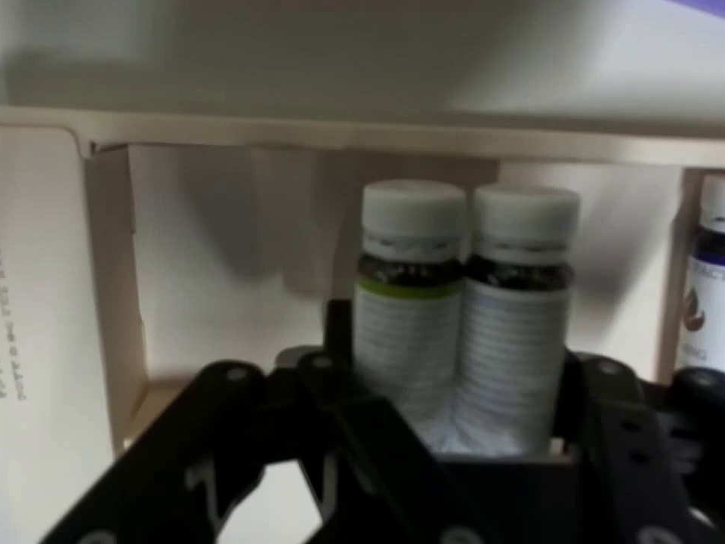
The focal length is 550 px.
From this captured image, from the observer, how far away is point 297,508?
0.633ft

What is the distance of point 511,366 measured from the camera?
5.00 inches

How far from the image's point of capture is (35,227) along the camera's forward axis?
13.4cm

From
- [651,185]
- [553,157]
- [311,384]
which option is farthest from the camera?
[651,185]

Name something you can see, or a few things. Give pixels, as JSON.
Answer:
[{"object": "green band", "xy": [410, 292]}]

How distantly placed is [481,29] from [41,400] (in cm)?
15.8

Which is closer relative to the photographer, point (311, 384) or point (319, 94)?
point (311, 384)

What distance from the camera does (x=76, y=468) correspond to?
15.8cm

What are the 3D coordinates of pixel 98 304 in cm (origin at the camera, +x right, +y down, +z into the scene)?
(-7.0, 0.9, 14.3)

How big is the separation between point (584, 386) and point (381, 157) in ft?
0.257

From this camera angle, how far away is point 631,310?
174 millimetres

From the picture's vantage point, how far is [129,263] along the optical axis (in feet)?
0.522

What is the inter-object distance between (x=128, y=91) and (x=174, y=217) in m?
0.037

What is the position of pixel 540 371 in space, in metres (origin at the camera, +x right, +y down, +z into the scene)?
(0.040, 0.022, 0.127)

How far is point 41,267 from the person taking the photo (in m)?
0.138

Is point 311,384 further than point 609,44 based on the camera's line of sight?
No

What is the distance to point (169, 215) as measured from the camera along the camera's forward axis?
0.159 metres

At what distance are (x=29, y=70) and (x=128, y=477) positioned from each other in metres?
0.124
